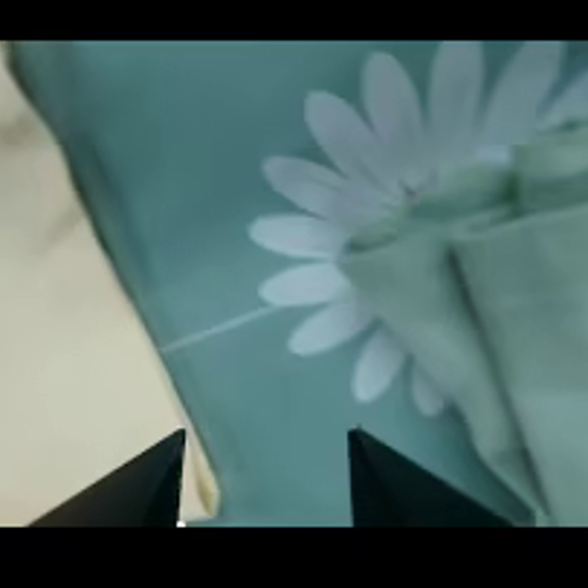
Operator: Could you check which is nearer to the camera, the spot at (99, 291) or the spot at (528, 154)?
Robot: The spot at (528, 154), by the look of it.
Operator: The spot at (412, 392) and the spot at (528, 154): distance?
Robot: Best guess: 9.1 cm.
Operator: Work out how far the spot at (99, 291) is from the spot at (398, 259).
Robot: ~11.3 cm
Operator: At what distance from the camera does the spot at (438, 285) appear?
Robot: The camera is 22.8 cm from the spot at (438, 285).
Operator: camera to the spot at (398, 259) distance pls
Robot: I'd estimate 22.6 cm.
